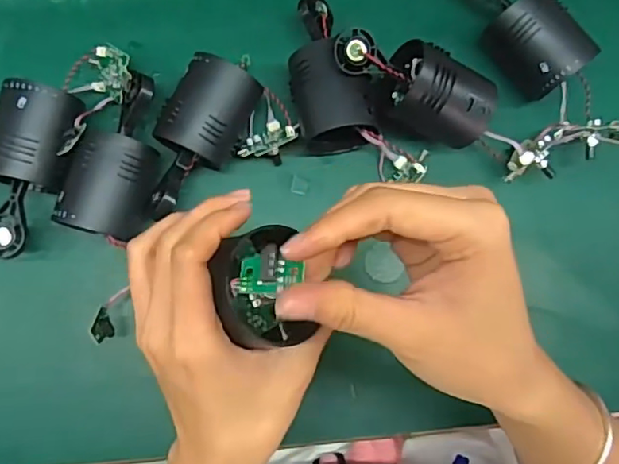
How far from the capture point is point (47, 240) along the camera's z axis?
408 millimetres

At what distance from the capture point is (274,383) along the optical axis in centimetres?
27.2

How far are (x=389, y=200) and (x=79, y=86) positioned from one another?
1.009 ft

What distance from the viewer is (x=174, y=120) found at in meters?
0.37

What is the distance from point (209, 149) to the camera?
379 mm

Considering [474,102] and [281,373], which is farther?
[474,102]

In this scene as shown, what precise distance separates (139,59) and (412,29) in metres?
0.22

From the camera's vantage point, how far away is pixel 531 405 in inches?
9.82

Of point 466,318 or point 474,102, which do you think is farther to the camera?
point 474,102

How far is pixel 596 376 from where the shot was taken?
1.386 ft

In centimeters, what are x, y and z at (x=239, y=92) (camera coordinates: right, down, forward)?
(-4.8, -9.5, 38.5)

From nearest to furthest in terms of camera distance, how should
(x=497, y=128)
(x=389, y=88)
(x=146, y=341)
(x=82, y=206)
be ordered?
1. (x=146, y=341)
2. (x=82, y=206)
3. (x=389, y=88)
4. (x=497, y=128)

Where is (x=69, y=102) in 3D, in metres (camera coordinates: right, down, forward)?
(-0.164, -0.088, 0.384)

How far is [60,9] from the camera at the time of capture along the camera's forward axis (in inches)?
17.14

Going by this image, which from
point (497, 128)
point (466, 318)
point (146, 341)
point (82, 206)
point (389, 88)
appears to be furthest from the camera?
point (497, 128)

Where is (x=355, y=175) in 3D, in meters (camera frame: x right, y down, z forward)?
(0.034, -0.043, 0.432)

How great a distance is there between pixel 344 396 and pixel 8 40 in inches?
14.51

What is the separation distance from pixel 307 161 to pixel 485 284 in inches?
9.13

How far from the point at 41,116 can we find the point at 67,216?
6.8 cm

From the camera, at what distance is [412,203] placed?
211 mm

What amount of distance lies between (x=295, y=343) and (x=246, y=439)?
48 millimetres

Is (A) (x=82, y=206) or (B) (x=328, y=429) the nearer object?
(A) (x=82, y=206)

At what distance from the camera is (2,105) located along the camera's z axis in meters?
0.37
